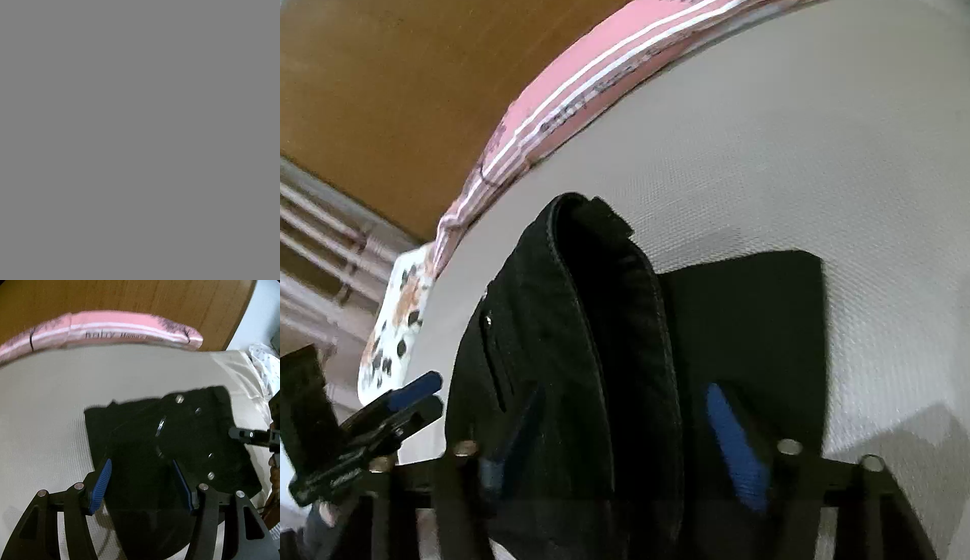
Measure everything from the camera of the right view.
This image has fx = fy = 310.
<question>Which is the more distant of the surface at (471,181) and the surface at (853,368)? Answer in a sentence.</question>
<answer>Of the surface at (471,181) and the surface at (853,368), the one sitting further away is the surface at (471,181).</answer>
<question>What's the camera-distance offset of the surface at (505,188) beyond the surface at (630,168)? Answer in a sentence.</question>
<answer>The surface at (505,188) is farther from the camera than the surface at (630,168) by 300 millimetres.</answer>
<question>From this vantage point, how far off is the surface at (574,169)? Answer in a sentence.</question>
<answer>The camera depth at the surface at (574,169) is 381 millimetres.</answer>
